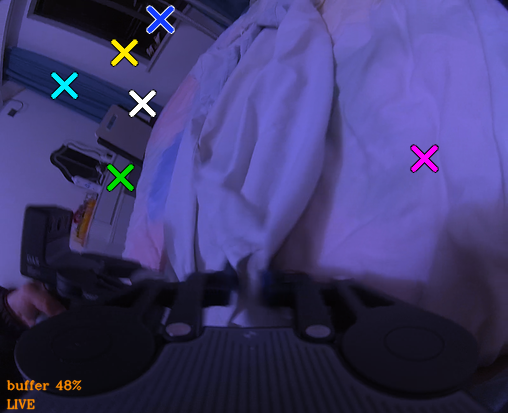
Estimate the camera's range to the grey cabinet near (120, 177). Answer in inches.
56.3

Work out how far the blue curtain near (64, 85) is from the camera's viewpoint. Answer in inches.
55.3

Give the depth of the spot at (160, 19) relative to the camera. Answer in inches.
50.7

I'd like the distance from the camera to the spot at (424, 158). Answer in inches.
4.4

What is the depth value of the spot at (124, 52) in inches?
56.4

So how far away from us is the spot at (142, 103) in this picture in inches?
69.8

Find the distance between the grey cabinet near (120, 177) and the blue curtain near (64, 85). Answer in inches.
45.8

